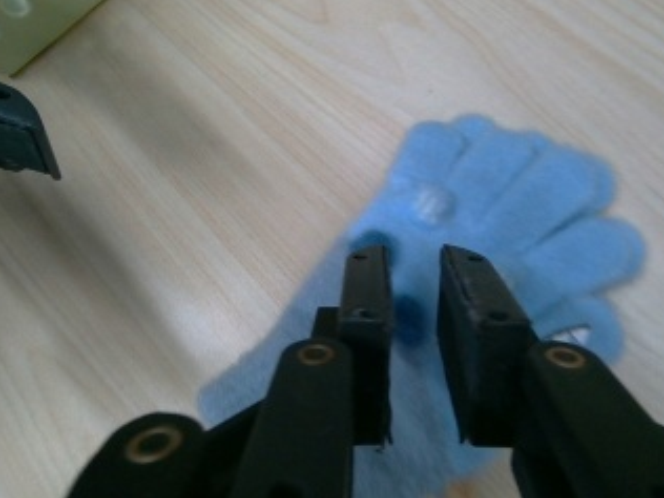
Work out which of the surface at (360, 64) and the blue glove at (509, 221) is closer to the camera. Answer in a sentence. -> Looking at the surface at (360, 64) and the blue glove at (509, 221), the camera sits closer to the blue glove at (509, 221).
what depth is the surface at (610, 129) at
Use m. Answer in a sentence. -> The distance between the lens and the surface at (610, 129) is 0.146 meters.
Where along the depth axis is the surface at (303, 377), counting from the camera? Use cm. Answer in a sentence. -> Along the camera's viewing axis, the surface at (303, 377) is 6.4 centimeters out.
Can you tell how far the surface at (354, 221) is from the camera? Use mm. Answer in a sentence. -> The camera is separated from the surface at (354, 221) by 160 millimeters.
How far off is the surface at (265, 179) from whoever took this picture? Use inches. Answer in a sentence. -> The surface at (265, 179) appears at a camera distance of 6.8 inches.
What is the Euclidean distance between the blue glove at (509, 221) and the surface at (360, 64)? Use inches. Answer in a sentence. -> Taking depth into account, the blue glove at (509, 221) and the surface at (360, 64) are 3.5 inches apart.
